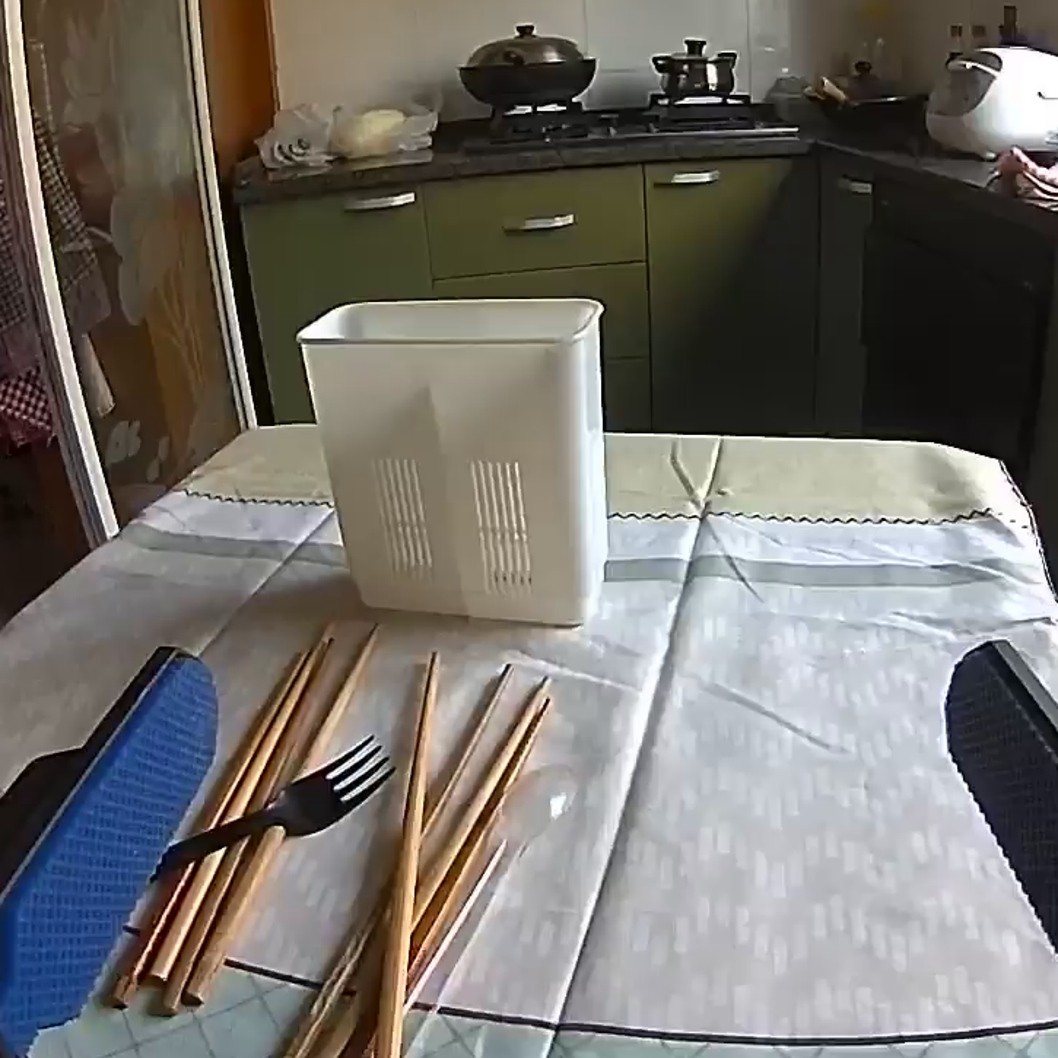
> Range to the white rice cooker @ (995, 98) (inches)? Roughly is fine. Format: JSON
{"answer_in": 56}
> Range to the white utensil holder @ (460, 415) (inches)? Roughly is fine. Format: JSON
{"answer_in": 16}
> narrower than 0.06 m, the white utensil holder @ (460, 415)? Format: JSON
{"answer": false}
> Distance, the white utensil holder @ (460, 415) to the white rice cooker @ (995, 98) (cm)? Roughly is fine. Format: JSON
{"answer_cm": 143}
